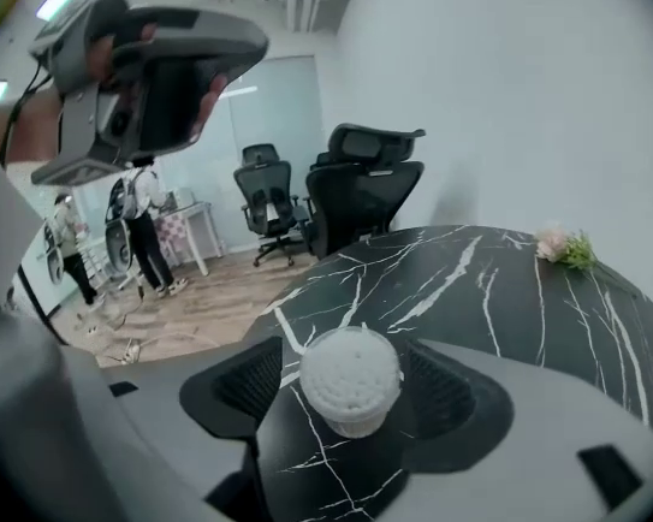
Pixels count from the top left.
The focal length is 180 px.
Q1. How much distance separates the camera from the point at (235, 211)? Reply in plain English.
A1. The depth of the point at (235, 211) is 7.6 feet.

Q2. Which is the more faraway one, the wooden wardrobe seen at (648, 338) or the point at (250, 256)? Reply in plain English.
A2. I don't see the wooden wardrobe anywhere in the frame.

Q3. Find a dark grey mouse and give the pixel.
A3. I can't see the dark grey mouse here.

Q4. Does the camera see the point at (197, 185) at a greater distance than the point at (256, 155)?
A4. yep

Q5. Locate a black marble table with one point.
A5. (490, 289)

